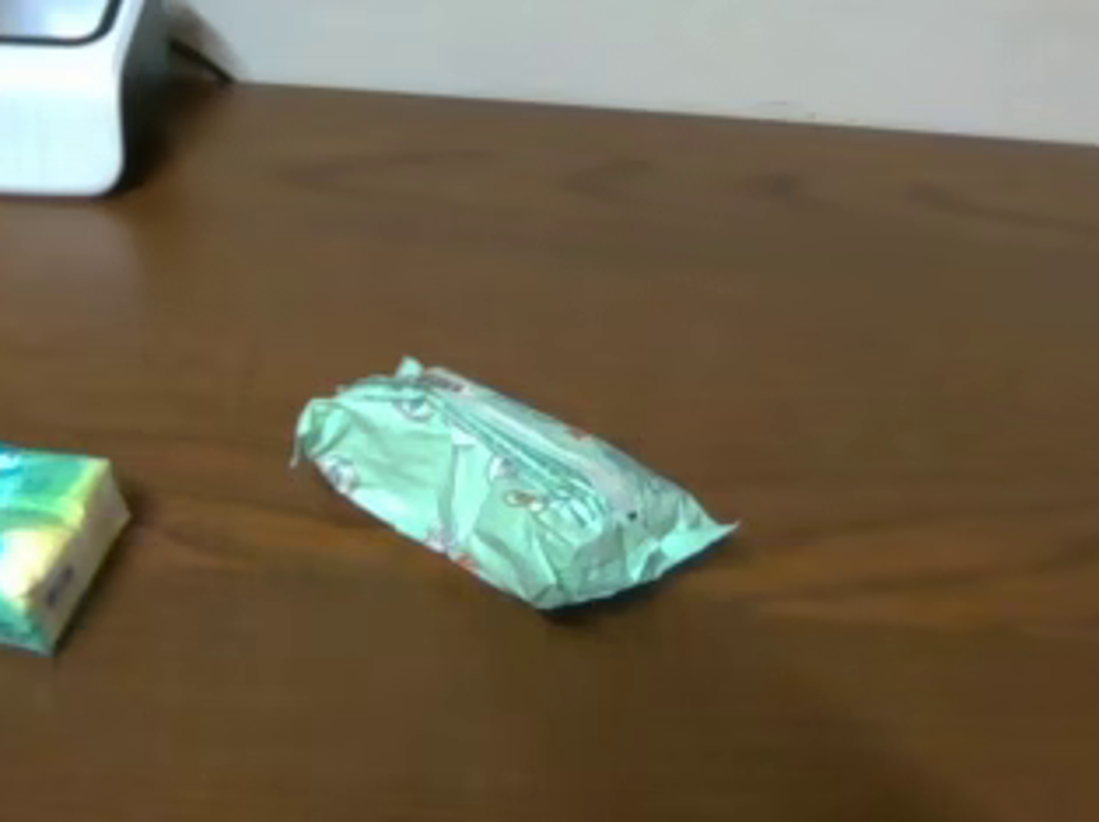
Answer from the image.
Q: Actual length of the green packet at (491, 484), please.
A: 105 mm
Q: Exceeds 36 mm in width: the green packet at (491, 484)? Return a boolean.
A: true
